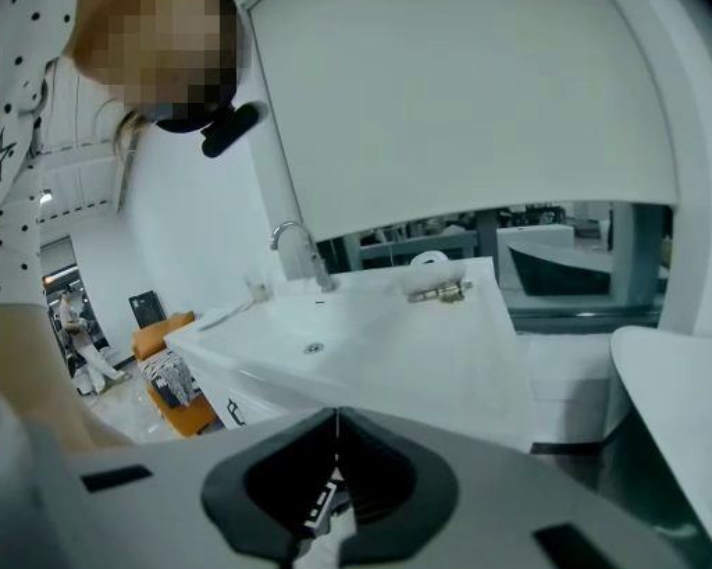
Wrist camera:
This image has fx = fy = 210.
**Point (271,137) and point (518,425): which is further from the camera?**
point (271,137)

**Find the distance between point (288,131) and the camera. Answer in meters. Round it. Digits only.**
0.82

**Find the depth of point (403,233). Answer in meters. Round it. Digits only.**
1.36

